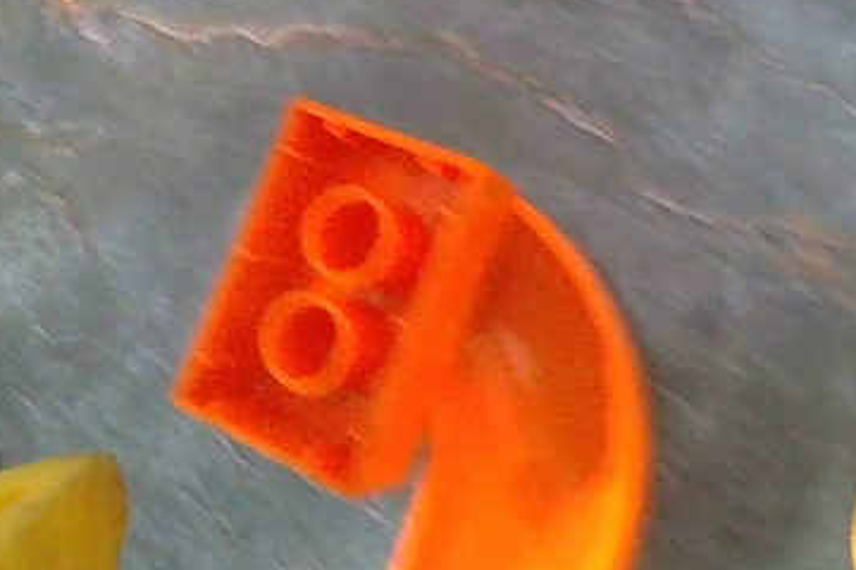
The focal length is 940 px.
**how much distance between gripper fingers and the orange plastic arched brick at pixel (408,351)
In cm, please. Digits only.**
3.7

